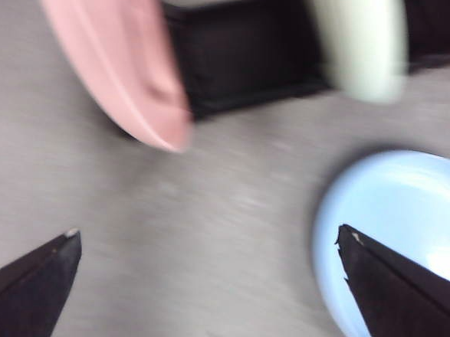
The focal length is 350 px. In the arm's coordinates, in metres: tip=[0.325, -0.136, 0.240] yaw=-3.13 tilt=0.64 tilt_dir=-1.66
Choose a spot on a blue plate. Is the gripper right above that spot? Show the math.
Blue plate: at (389, 223)
Where the gripper would land: (194, 248)
Offset right in the picture ≈ 0.186 m
Offset up in the picture ≈ 0.024 m
Picture right, in the arm's axes = (cos(yaw), sin(yaw)) = (cos(-3.13), sin(-3.13)) = (-1.000, -0.012)
Picture up, in the arm's axes = (-sin(yaw), cos(yaw)) = (0.012, -1.000)
Move = offset right * picture right + offset up * picture up = 0.186 * (-1.000, -0.012) + 0.024 * (0.012, -1.000) = (-0.186, -0.026) m
Target = tip + move = (0.325, -0.136) + (-0.186, -0.026) = (0.139, -0.162) m
Length of the move = sqrt((-0.186)^2 + (-0.026)^2) = 0.188 m
Lined up (within 0.02 m)? 0.188 >= 0.02, so no
